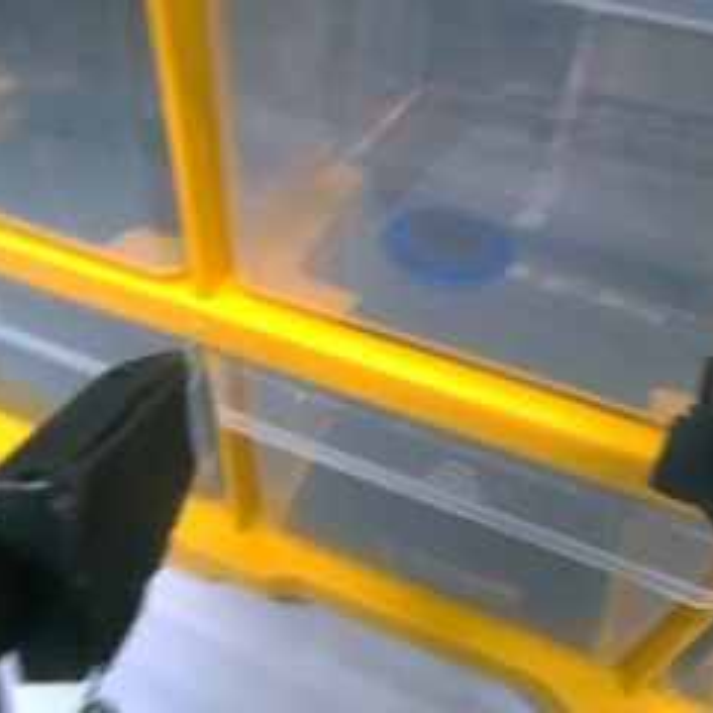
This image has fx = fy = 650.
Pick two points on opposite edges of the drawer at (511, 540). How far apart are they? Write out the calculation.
Physical span ≈ 10.7 cm
Endpoints: (256, 446), (680, 602)
Span in pixels = √((680 - 256)² + (602 - 446)²) = 452 px
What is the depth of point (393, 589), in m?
0.190
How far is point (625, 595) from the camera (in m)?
0.151
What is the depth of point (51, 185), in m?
0.134
